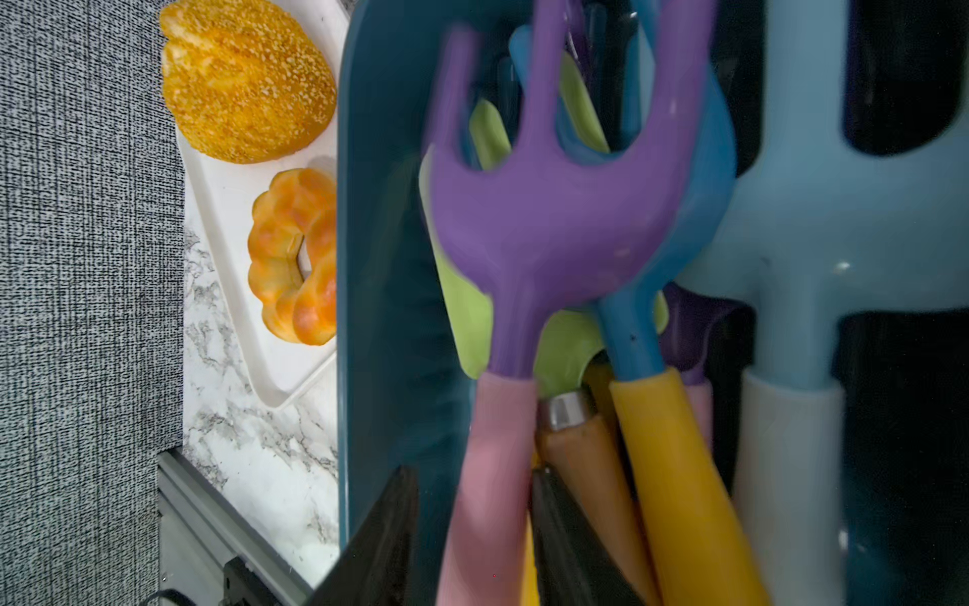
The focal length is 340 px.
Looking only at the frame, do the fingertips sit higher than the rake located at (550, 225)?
No.
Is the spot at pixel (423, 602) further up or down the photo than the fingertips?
Down.
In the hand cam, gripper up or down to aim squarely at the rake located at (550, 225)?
Up.
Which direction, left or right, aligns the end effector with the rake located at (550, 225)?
Right.
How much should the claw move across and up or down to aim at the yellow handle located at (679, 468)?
Right: 1.9 in; up: 0.8 in.
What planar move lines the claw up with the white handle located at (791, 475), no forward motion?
Right: 2.9 in; up: 0.7 in.
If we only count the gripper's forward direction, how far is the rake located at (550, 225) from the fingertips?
Approx. 0.6 in.
